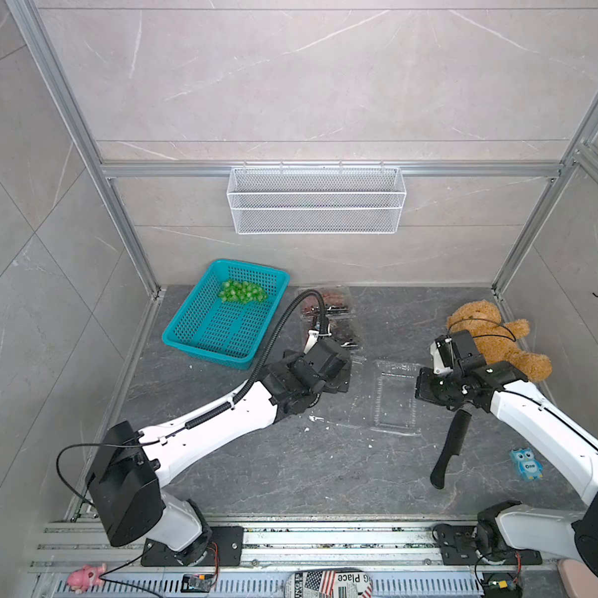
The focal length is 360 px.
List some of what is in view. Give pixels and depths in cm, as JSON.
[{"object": "green grape bunch", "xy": [239, 291], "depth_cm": 115.5}, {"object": "white wire mesh shelf", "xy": [256, 206], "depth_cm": 95.5}, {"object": "black knife", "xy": [437, 478], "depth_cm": 83.8}]
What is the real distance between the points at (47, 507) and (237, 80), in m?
1.006
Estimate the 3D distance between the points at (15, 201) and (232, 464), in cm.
70.3
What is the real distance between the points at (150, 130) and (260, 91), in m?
0.289
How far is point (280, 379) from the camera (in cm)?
55.6
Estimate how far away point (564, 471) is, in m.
0.475
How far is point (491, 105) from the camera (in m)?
0.839
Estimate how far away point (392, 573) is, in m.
0.726
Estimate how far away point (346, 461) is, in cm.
86.4
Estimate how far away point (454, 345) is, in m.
0.658
